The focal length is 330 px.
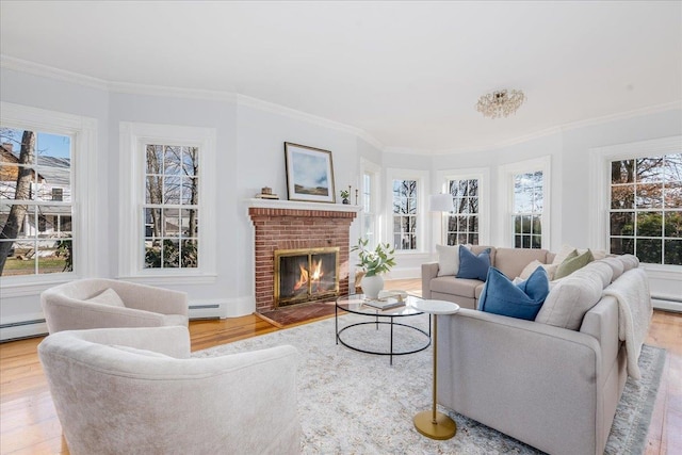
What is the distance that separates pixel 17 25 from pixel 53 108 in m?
0.92

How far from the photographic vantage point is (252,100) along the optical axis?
13.4 ft

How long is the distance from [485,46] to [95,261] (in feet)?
14.4

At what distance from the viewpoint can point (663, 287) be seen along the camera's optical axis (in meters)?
4.27

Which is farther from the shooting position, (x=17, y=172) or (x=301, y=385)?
(x=17, y=172)

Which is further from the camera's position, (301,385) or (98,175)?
(98,175)

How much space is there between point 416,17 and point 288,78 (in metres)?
1.53

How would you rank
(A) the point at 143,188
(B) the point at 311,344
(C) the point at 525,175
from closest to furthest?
1. (B) the point at 311,344
2. (A) the point at 143,188
3. (C) the point at 525,175

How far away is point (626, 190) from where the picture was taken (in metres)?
4.65

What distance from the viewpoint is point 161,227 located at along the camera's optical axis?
3.92m

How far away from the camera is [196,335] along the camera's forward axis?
3385mm

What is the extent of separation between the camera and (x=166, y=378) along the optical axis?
93 cm

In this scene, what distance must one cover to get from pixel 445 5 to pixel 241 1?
1.43m

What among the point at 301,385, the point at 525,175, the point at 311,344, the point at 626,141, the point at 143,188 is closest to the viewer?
the point at 301,385

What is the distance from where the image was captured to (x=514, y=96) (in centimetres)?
357

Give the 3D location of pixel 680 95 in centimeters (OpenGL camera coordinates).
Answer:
(393, 153, -388)

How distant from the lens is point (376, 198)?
6.26m

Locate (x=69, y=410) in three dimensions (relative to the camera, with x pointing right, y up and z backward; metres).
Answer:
(-0.82, -0.56, -1.02)

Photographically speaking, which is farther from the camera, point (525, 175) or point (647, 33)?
point (525, 175)

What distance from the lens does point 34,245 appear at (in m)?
3.38

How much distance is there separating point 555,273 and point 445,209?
3.00 meters

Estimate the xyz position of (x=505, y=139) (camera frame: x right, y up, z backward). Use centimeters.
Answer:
(287, 154, -585)

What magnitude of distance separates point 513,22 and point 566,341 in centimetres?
231
